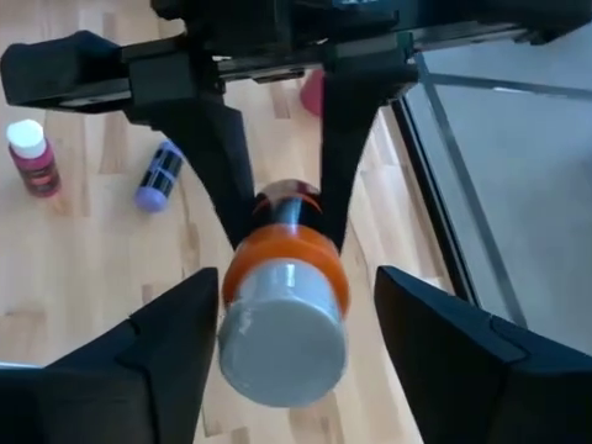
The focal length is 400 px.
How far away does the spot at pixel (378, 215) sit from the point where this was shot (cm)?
56.0
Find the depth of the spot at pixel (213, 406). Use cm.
39.2
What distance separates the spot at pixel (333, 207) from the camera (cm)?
14.5
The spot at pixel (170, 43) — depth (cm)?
13.1
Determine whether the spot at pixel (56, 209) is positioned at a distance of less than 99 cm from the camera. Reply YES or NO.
YES
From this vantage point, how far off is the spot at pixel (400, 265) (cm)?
54.4
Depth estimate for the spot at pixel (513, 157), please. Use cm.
215.3
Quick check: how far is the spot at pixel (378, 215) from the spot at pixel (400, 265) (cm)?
7.4
